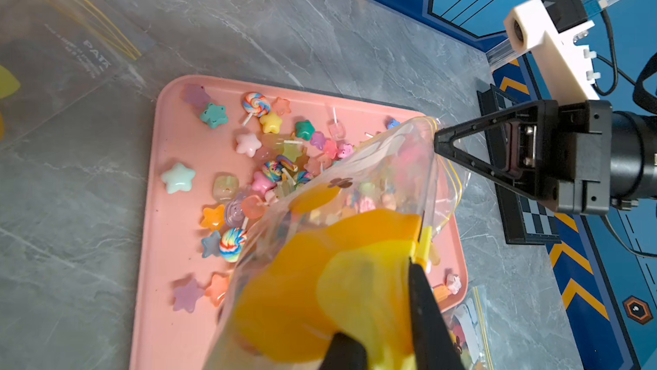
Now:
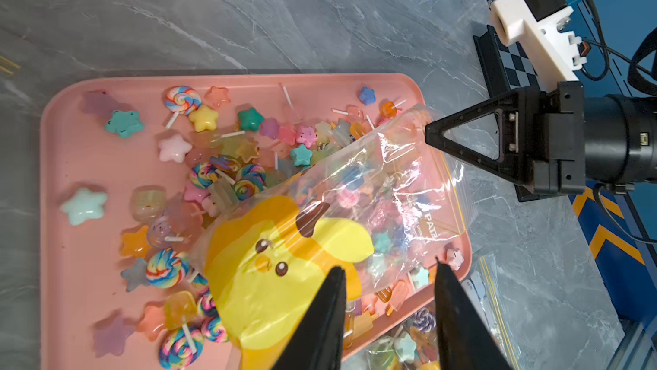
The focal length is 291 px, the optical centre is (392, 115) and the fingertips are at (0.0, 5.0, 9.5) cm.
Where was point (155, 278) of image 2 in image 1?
[226, 250]
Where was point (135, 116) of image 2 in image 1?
[224, 111]
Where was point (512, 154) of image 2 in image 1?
[528, 169]
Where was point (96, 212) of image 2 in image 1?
[187, 186]
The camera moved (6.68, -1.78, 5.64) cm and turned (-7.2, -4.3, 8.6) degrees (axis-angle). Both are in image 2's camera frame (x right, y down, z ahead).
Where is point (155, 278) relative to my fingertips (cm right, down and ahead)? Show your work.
Match in image 1: (226, 250)
Lens distortion: small
Without the rotation = (226, 250) rotated by (7.2, 4.3, -8.6) degrees = (279, 223)
Parallax in x = 279 − 155 = 124 px
Pixels from centre = 279 − 392 = -113 px
Depth = (focal length × move right − pixels from centre × move ahead) / parallax = (291 × 6.68 − (-113) × 5.64) / 124 = (1943.88 − (-637.32)) / 124 = 2581.2 / 124 = 20.8 cm
Right of the camera ≈ -17.0 cm
Down from the camera ≈ 10.9 cm
From the fingertips = (right, down, depth) − fingertips = (-17.0, 10.9, 20.8) − (0.0, 5.0, 9.5) = (-17.0, 5.9, 11.3) cm
Would the fingertips close on that exact spot? no
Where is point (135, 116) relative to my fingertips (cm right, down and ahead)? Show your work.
Match in image 1: (224, 111)
Lens distortion: small
Without the rotation = (224, 111) rotated by (7.2, 4.3, -8.6) degrees = (250, 98)
Parallax in x = 250 − 135 = 115 px
Pixels from centre = 250 − 392 = -142 px
Depth = (focal length × move right − pixels from centre × move ahead) / parallax = (291 × 6.68 − (-142) × 5.64) / 115 = (1943.88 − (-800.88)) / 115 = 2744.76 / 115 = 23.9 cm
Right of the camera = (x − centre x) × depth / focal length = (135 − 392) × 23.9 / 291 = -21.1 cm
Down from the camera = (y − centre y) × depth / focal length = (116 − 115) × 23.9 / 291 = 0.1 cm
From the fingertips = (right, down, depth) − fingertips = (-21.1, 0.1, 23.9) − (0.0, 5.0, 9.5) = (-21.1, -4.9, 14.4) cm
Would the fingertips close on that exact spot? no
